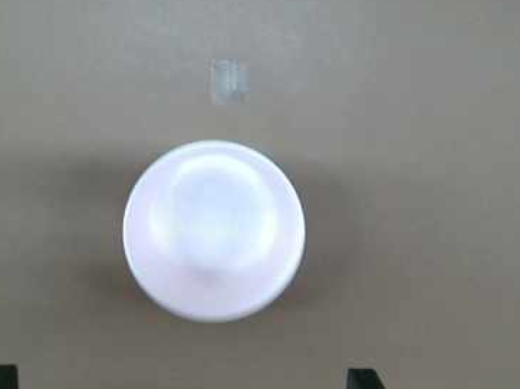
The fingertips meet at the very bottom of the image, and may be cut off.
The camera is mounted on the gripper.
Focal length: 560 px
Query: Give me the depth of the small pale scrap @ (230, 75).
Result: approximately 39.3 centimeters
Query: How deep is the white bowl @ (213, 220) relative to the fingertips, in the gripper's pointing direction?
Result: approximately 24.1 centimeters
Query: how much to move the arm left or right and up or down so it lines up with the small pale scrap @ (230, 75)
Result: 1.7 centimeters right and 10.7 centimeters up
